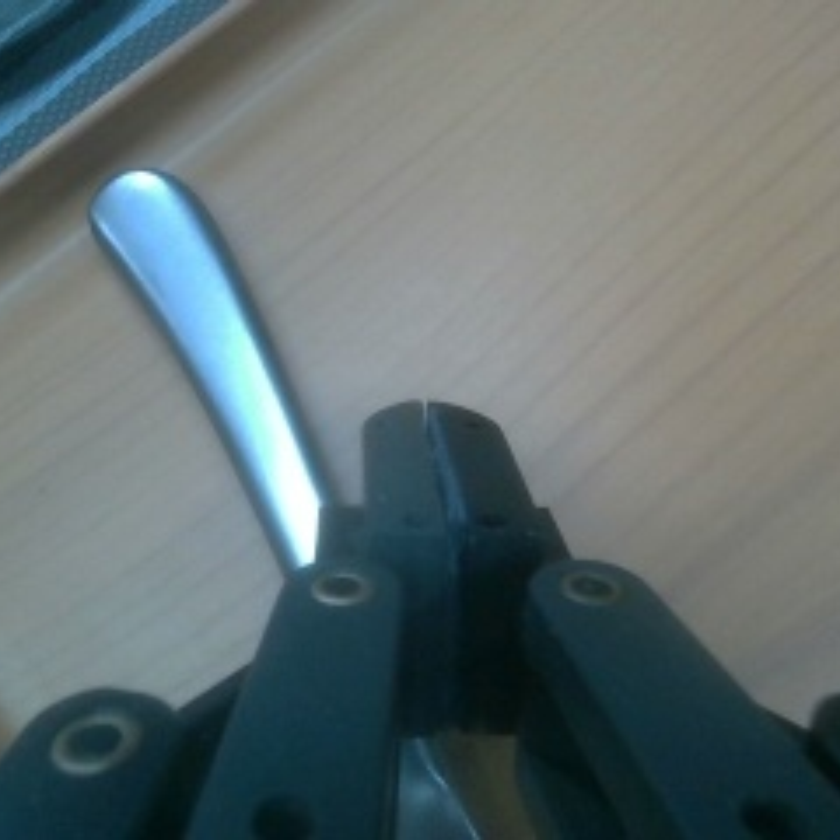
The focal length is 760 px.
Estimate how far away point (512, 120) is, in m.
0.134
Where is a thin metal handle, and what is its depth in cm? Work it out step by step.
Pixel: (162, 239)
Endpoints: (195, 381), (268, 339)
Size in the image = √((268 − 195)² + (381 − 339)²) = 84 px
Real size ≈ 1.3 cm
Depth = focal length × real size / size in the image = 760 × 1.3 / 84 = 11.8 cm
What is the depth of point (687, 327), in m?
0.120
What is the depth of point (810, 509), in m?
0.110
